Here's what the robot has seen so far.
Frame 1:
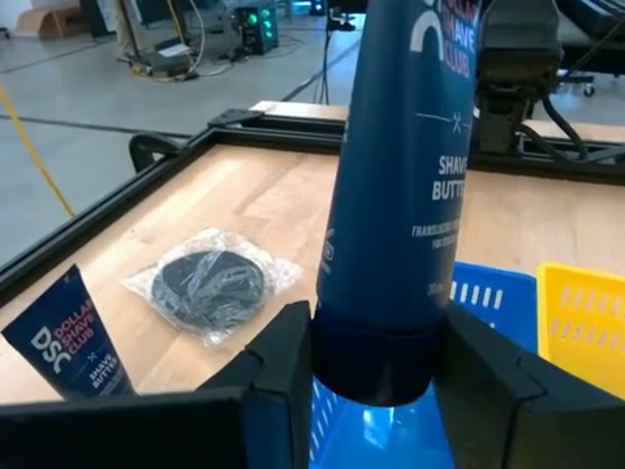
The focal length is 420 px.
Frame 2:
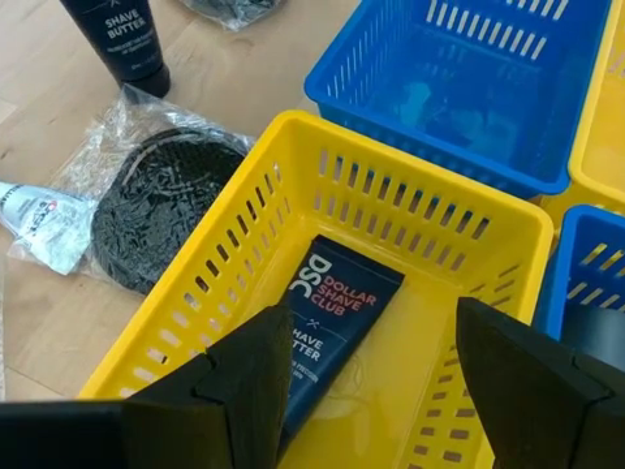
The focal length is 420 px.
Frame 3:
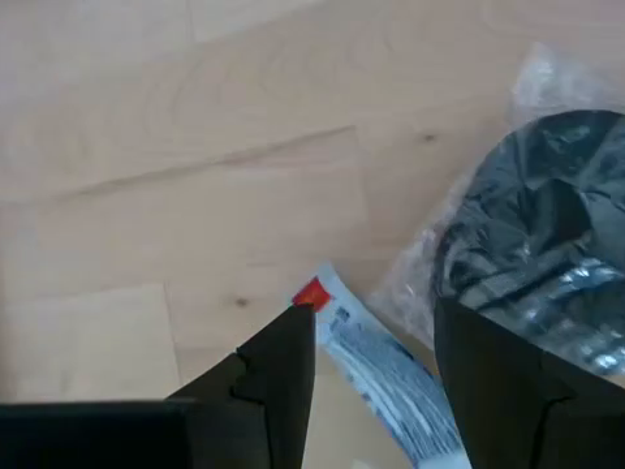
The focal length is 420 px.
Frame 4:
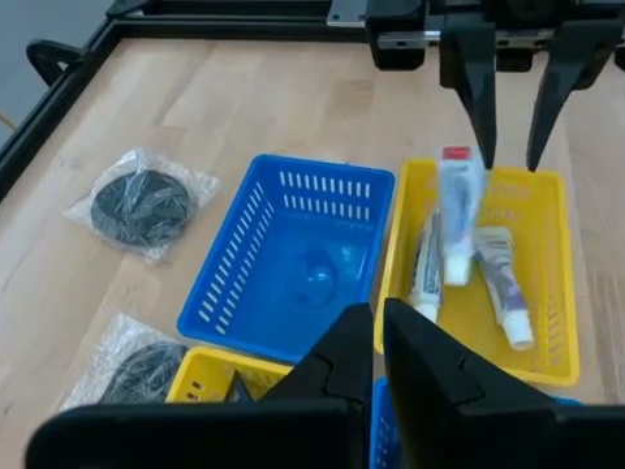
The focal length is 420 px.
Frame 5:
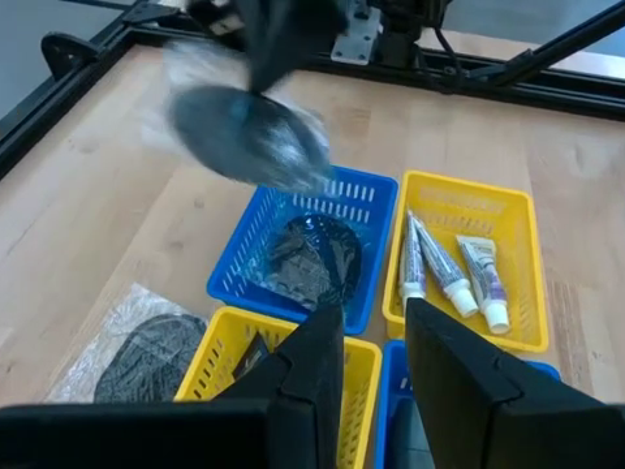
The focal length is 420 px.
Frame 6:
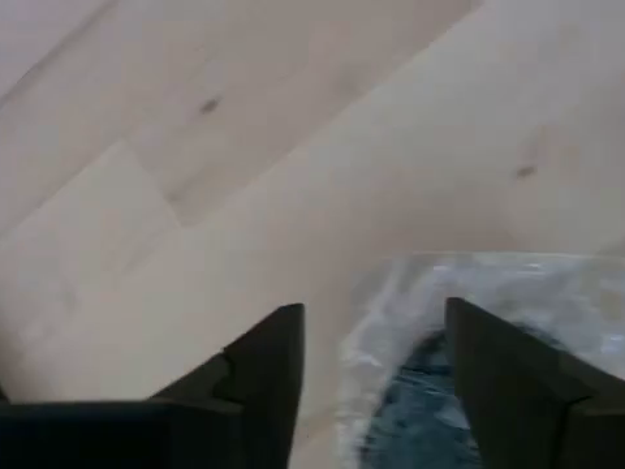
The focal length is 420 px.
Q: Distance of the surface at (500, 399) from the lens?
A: That's 8 centimeters.
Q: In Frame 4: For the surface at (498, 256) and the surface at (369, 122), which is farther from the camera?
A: Looks like the surface at (369, 122).
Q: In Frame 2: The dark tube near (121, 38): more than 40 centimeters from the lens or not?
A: No
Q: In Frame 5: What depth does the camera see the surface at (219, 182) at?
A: Roughly 44 centimeters from the viewpoint.
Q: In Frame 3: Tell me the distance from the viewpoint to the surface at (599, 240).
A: Somewhere near 13 centimeters.
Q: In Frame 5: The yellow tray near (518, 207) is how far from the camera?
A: Roughly 36 centimeters.
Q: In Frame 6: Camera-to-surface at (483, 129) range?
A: Approximately 14 centimeters.
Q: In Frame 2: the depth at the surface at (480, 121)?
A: I'd say 24 centimeters.
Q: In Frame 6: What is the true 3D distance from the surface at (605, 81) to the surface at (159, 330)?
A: My estimate is 19 centimeters.
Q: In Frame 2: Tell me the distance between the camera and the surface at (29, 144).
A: Somewhere near 23 centimeters.
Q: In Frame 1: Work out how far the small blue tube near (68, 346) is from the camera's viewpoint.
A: It's about 21 centimeters away.
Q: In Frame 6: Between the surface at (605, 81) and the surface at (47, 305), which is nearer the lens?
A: The surface at (605, 81), it seems.
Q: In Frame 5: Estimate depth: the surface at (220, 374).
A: The camera is 29 centimeters from the surface at (220, 374).
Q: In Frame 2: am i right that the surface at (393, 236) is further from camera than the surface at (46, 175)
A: No
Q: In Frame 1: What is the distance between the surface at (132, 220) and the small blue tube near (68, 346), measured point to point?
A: My estimate is 25 centimeters.
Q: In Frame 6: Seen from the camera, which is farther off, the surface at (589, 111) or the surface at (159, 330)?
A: The surface at (159, 330) is farther.
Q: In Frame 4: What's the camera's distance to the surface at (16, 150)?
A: Somewhere near 44 centimeters.
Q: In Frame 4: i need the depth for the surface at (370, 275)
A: Estimated at 27 centimeters.
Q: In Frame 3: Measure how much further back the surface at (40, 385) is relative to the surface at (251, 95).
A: 4 centimeters.
